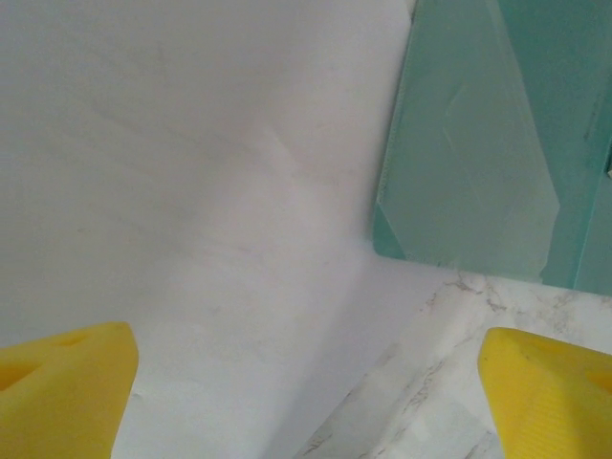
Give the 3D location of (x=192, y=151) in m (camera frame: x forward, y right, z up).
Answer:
(0.129, -0.039, 0.026)

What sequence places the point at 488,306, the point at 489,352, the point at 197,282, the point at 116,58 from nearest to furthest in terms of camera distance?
the point at 489,352 → the point at 116,58 → the point at 197,282 → the point at 488,306

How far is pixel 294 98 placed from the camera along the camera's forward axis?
0.484 ft

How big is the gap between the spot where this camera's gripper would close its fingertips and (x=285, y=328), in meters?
0.071

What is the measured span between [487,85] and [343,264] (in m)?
0.137

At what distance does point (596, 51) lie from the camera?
28.1 centimetres

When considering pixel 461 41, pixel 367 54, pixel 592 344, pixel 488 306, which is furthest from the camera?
pixel 592 344

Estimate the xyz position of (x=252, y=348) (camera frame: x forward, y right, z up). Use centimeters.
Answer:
(15.7, -2.2, -5.1)

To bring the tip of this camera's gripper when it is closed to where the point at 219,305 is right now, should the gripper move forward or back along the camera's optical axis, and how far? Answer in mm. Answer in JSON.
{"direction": "forward", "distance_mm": 50}

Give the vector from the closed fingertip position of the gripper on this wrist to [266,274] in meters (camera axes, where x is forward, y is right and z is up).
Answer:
(0.059, -0.017, 0.010)

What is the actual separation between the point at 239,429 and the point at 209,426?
15 millimetres

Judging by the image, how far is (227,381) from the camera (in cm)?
15.3

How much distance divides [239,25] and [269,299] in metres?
0.105

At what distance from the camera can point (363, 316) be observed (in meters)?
0.190

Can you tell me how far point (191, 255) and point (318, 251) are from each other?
57 mm

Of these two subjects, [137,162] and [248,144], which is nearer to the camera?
[137,162]

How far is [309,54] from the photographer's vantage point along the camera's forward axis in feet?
0.485

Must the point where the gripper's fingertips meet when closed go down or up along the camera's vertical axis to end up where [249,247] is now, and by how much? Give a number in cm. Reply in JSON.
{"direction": "up", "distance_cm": 2.2}

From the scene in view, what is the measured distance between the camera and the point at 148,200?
0.407 feet

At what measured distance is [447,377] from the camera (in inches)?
9.58

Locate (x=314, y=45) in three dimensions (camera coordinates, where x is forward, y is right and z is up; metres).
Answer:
(0.148, 0.004, 0.073)

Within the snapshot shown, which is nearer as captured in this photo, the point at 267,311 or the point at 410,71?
the point at 267,311

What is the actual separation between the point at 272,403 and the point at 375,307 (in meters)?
0.069

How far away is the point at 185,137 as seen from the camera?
5.00 inches

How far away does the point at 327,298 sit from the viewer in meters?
0.175

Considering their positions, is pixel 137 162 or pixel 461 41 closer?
pixel 137 162

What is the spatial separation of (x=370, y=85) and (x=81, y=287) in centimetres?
13.9
